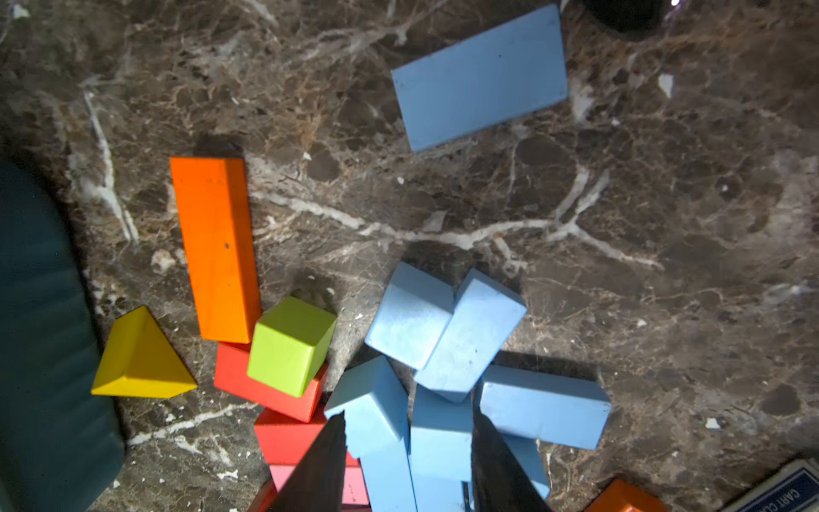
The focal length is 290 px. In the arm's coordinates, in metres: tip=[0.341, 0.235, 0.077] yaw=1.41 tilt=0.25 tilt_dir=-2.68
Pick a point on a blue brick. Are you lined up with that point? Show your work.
Blue brick: pixel (371, 399)
Where the gripper would land: (418, 365)
Offset right in the image: about -0.022 m
Offset up in the image: about -0.020 m
Image right, in the arm's axes = (cos(yaw), sin(yaw)) = (cos(1.41), sin(1.41)) = (0.160, 0.987)
Image up, in the arm's axes = (-sin(yaw), cos(yaw)) = (-0.987, 0.160)
Move = offset right * image right + offset up * image up = -0.022 * (0.160, 0.987) + (-0.020) * (-0.987, 0.160) = (0.016, -0.025) m
Target = tip + move = (0.341, 0.235) + (0.016, -0.025) = (0.357, 0.210) m
Length of the move = sqrt(0.016^2 + (-0.025)^2) = 0.030 m
Lined up (within 0.02 m)? 0.030 >= 0.02, so no
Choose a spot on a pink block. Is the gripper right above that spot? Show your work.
Pink block: pixel (354, 496)
Where the gripper would land: (418, 365)
Offset right in the image: about -0.040 m
Offset up in the image: about -0.102 m
Image right, in the arm's axes = (cos(yaw), sin(yaw)) = (cos(1.41), sin(1.41)) = (0.160, 0.987)
Image up, in the arm's axes = (-sin(yaw), cos(yaw)) = (-0.987, 0.160)
Move = offset right * image right + offset up * image up = -0.040 * (0.160, 0.987) + (-0.102) * (-0.987, 0.160) = (0.094, -0.056) m
Target = tip + move = (0.341, 0.235) + (0.094, -0.056) = (0.435, 0.179) m
Length of the move = sqrt(0.094^2 + (-0.056)^2) = 0.109 m
Lined up (within 0.02 m)? 0.109 >= 0.02, so no
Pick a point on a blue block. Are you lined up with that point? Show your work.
Blue block: pixel (496, 77)
Where the gripper would land: (418, 365)
Offset right in the image: about 0.026 m
Offset up in the image: about 0.109 m
Image right, in the arm's axes = (cos(yaw), sin(yaw)) = (cos(1.41), sin(1.41)) = (0.160, 0.987)
Image up, in the arm's axes = (-sin(yaw), cos(yaw)) = (-0.987, 0.160)
Move = offset right * image right + offset up * image up = 0.026 * (0.160, 0.987) + 0.109 * (-0.987, 0.160) = (-0.103, 0.043) m
Target = tip + move = (0.341, 0.235) + (-0.103, 0.043) = (0.238, 0.278) m
Length of the move = sqrt((-0.103)^2 + 0.043^2) = 0.112 m
Lined up (within 0.02 m)? 0.112 >= 0.02, so no
